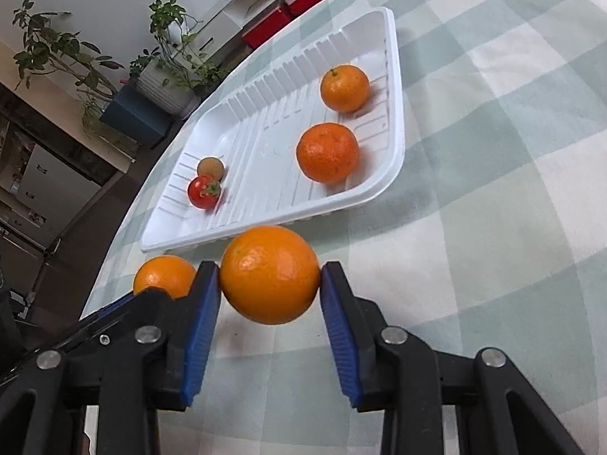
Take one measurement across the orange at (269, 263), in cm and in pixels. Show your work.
Real span ≈ 3.4 cm
Endpoints: (269, 226), (269, 324)
Apparent span = 324 − 226 = 98 px
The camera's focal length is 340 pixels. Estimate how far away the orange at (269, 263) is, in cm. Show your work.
Depth = focal length × real span ÷ apparent span = 340 × 3.4 ÷ 98 = 11.8 cm
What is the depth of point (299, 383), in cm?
15.2
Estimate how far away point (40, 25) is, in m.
2.03
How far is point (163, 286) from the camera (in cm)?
17.1
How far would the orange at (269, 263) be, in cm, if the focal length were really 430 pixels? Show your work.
Depth = focal length × real span ÷ apparent span = 430 × 3.4 ÷ 98 = 14.9 cm
